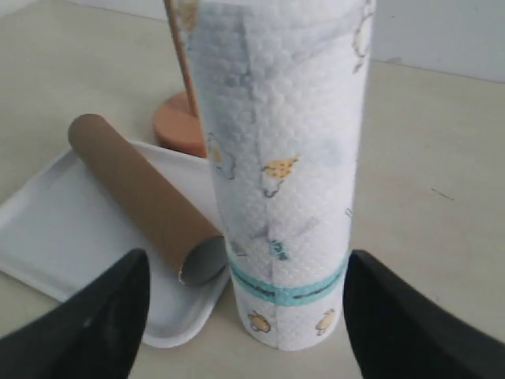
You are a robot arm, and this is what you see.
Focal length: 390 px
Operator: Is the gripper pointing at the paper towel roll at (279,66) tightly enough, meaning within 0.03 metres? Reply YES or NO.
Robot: NO
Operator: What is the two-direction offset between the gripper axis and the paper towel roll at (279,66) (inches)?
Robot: You'd move 0.5 inches right and 2.3 inches up.
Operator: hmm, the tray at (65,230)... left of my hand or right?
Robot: The answer is left.
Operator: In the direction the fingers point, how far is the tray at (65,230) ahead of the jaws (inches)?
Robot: Looks like 9.6 inches.
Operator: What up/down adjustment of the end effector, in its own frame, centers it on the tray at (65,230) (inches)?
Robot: Move 4.6 inches down.
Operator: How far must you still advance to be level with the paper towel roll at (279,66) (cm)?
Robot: Around 4.6 centimetres forward.
